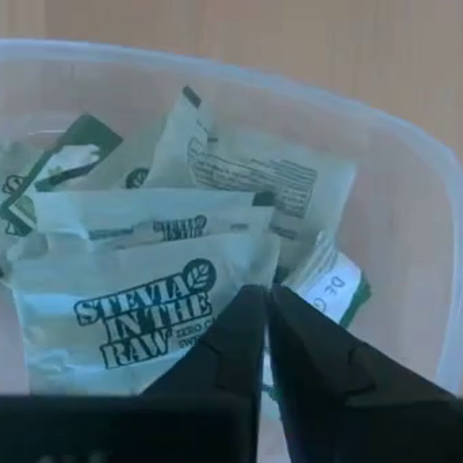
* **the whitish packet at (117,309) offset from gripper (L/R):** Left 1.3in
